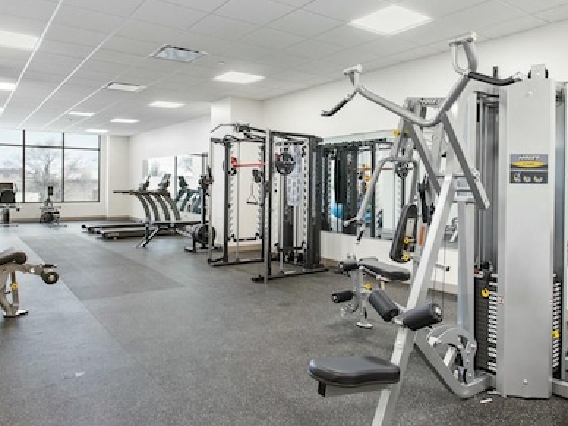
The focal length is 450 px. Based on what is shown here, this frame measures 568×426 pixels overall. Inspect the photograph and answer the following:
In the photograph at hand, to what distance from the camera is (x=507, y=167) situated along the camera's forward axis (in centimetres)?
271

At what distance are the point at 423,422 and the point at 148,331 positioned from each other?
7.73 ft

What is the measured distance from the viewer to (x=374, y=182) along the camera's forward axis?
3217 mm

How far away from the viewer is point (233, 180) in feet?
26.5

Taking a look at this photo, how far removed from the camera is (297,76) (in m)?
6.47

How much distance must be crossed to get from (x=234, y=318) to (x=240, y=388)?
1.45m

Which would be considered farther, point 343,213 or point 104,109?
point 104,109

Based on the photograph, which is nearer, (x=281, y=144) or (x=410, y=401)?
(x=410, y=401)

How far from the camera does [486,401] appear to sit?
8.82 feet

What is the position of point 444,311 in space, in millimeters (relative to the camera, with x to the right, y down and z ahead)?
(1570, 953, 4485)

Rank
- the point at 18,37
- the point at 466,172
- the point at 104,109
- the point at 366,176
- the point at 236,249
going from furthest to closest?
the point at 104,109
the point at 236,249
the point at 366,176
the point at 18,37
the point at 466,172

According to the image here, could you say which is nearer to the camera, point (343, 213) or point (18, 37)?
point (18, 37)

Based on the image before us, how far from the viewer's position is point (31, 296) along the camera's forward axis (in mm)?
5023

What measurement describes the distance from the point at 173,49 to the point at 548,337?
466 centimetres

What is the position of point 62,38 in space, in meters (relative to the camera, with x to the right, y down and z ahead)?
(-2.41, -1.89, 4.78)

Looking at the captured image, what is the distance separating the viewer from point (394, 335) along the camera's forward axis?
3.83 meters

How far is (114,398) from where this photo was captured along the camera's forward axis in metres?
2.68

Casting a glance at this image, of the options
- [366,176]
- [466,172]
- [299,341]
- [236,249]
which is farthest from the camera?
[236,249]

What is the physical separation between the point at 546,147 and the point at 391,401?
66.0 inches

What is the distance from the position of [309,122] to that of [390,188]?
1.76 metres

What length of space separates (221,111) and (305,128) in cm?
182

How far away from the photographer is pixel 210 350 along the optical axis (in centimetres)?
344

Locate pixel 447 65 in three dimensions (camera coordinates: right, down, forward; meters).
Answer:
(1.86, -1.69, 5.06)
